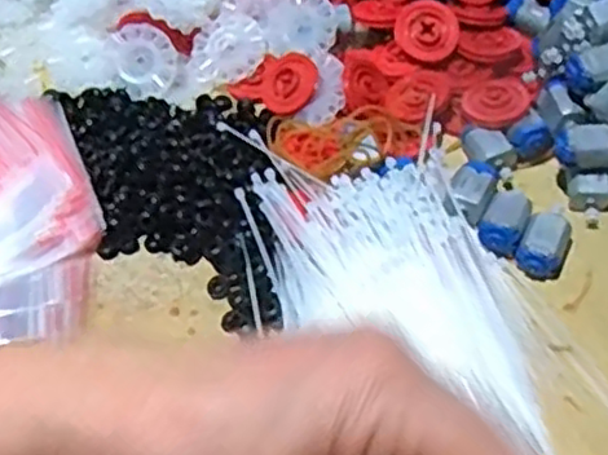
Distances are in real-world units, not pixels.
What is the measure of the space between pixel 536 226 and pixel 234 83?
181 mm

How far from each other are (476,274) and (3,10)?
0.32 m

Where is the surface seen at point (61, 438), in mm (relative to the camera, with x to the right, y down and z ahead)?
(-66, 58, 218)

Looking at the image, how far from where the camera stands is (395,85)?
41.4cm

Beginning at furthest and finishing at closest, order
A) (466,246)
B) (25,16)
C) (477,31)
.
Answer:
(25,16)
(477,31)
(466,246)

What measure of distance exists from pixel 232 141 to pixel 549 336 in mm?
178

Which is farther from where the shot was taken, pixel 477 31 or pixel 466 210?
pixel 477 31

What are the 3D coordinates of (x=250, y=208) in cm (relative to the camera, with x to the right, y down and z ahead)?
(-2.5, -0.9, 37.6)

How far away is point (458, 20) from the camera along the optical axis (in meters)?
0.41

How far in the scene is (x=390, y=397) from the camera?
0.21 m

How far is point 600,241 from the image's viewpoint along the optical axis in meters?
0.36

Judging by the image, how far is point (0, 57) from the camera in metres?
0.47

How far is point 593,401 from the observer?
0.32 metres

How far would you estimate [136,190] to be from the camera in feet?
1.28

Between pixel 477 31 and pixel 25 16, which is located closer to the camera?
pixel 477 31

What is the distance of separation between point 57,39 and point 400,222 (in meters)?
0.23

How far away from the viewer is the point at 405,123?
398 millimetres

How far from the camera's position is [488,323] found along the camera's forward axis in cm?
33.9

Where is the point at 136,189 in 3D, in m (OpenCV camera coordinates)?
(-0.081, -0.018, 0.392)

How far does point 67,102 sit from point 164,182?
0.09 meters

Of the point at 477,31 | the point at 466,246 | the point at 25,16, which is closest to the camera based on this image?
the point at 466,246

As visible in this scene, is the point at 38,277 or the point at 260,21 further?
the point at 260,21

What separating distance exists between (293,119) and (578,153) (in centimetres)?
14.0
